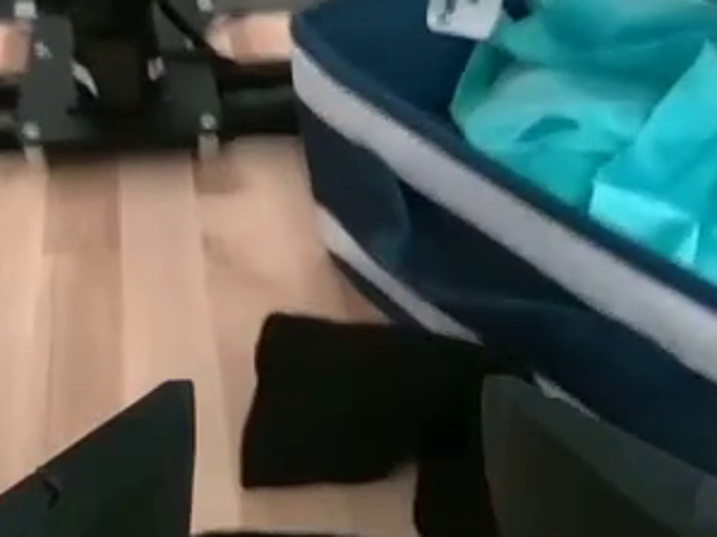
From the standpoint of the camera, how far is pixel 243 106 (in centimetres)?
51.6

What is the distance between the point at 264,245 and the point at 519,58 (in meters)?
0.169

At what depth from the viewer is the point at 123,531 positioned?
0.067 metres

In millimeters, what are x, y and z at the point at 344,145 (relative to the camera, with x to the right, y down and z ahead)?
(-8, -55, 348)

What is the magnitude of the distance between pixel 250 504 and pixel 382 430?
62mm

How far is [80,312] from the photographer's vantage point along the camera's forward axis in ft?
1.266

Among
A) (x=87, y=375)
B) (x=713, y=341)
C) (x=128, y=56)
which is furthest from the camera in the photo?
(x=128, y=56)

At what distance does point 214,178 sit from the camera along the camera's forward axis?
485 millimetres

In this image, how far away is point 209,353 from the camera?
0.376m

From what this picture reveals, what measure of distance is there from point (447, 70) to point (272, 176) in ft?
0.415

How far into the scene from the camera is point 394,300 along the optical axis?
394mm

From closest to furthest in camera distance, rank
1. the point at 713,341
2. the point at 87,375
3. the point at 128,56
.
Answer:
1. the point at 713,341
2. the point at 87,375
3. the point at 128,56

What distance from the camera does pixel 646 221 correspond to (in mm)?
320

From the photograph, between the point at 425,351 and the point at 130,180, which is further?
the point at 130,180

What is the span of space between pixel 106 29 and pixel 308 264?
190 mm

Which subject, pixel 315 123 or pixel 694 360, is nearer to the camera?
pixel 694 360

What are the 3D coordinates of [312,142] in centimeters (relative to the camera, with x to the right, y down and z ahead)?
(-2.3, -6.0, 37.1)

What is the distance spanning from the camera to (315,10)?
373 mm

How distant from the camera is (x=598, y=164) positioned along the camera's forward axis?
13.84 inches

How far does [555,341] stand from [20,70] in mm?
429

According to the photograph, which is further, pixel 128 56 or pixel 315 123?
pixel 128 56

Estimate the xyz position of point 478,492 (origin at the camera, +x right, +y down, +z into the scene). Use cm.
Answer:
(4.5, 8.7, 30.6)

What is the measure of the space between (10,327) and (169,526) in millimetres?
327
